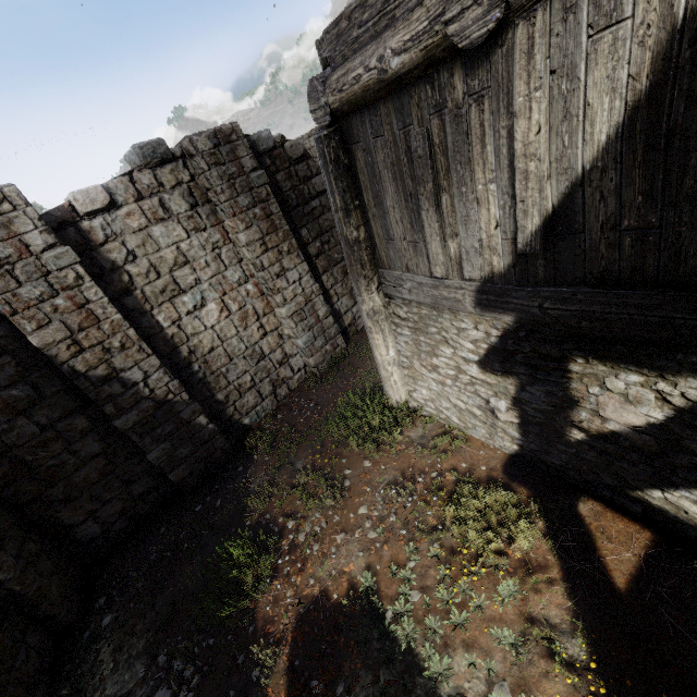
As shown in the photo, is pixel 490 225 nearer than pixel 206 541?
Yes

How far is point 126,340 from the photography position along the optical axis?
6.58 meters

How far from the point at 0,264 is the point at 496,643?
826 centimetres

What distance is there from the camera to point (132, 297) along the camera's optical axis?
6910 millimetres

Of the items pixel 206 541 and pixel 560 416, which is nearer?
pixel 560 416

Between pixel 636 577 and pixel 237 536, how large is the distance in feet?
18.5

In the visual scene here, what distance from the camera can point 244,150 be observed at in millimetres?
7730

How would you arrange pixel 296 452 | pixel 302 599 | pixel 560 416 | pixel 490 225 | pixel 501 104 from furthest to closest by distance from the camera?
pixel 296 452
pixel 302 599
pixel 560 416
pixel 490 225
pixel 501 104

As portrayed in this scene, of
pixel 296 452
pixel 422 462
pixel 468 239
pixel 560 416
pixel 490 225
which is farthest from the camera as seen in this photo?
pixel 296 452

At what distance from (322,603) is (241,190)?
7.87 meters

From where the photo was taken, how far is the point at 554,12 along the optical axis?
89.4 inches

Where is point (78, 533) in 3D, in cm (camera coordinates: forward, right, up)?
(675, -522, -357)

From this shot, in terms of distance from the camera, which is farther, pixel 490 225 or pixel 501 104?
pixel 490 225

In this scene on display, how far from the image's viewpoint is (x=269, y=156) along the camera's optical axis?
8.58 metres

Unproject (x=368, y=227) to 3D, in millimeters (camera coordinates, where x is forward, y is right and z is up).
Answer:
(5148, 298, 1794)

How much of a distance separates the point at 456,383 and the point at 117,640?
6554 millimetres

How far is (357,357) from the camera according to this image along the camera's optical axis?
31.3 feet

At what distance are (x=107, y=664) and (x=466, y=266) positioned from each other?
7448 mm

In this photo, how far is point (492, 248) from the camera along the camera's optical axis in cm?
351

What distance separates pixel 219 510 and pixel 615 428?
6739 millimetres

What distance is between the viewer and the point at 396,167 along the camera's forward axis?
4.07 meters

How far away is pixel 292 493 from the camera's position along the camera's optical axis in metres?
6.42

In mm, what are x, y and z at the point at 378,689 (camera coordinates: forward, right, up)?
(3592, 309, -3519)
